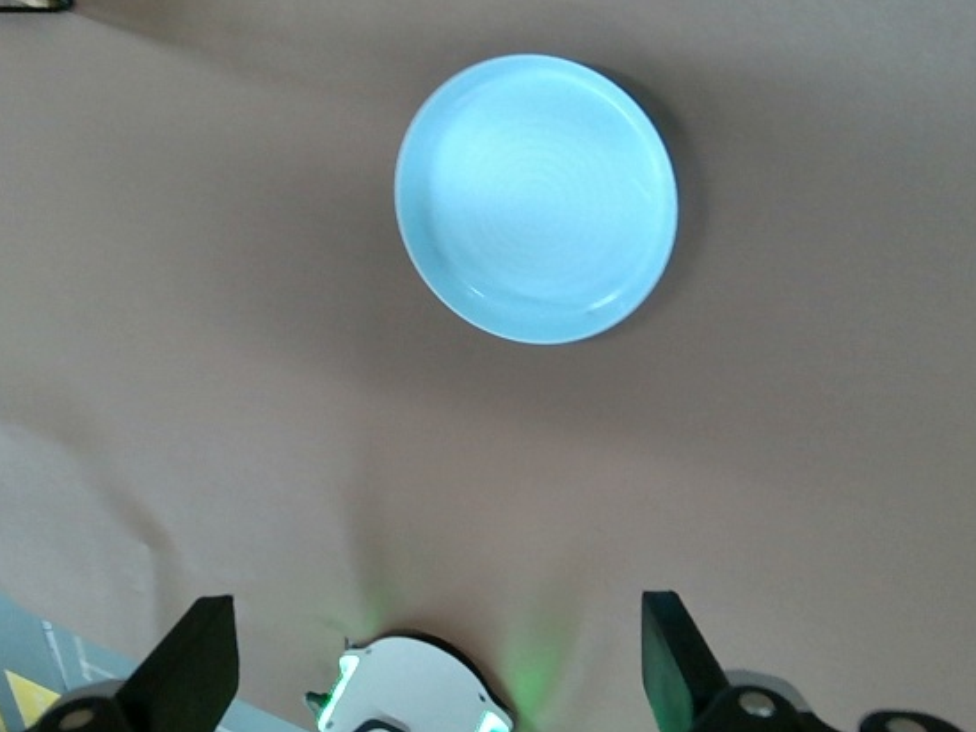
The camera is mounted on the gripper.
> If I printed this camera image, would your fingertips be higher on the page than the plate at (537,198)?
no
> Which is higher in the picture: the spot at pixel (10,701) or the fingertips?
the fingertips
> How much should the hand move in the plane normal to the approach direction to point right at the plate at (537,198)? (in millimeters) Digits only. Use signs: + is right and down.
(48, -127)
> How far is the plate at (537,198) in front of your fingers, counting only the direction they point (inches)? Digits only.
11.7
